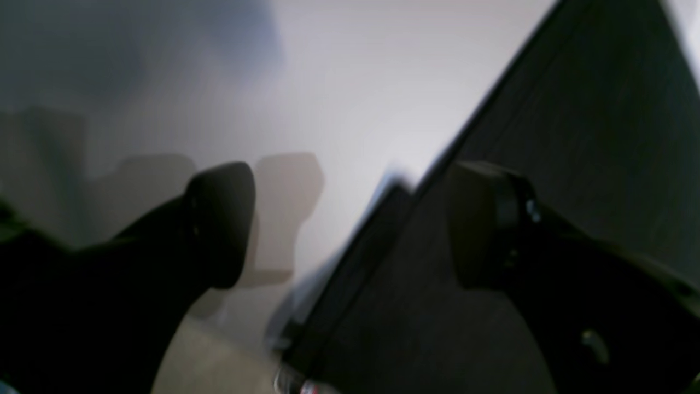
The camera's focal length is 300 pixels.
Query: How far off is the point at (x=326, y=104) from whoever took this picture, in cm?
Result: It's about 18.3 cm away.
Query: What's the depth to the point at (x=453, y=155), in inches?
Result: 7.9 in from the camera.
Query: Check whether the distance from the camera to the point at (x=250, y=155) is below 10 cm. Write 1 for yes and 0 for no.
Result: 0
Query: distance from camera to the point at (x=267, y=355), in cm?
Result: It's 19.3 cm away.
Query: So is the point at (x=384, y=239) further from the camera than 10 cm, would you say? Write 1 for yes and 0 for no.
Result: 1
